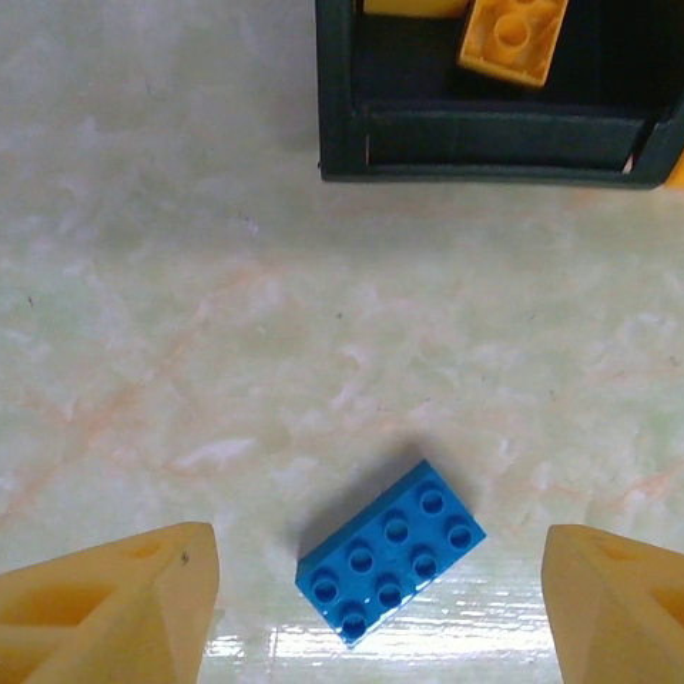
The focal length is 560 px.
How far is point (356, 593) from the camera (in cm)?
19.7
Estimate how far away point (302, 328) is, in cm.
21.6
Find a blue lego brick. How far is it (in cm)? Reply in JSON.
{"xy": [416, 530], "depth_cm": 20.0}
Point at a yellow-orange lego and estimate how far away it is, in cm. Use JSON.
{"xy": [510, 34], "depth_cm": 19.8}
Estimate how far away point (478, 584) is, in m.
0.221
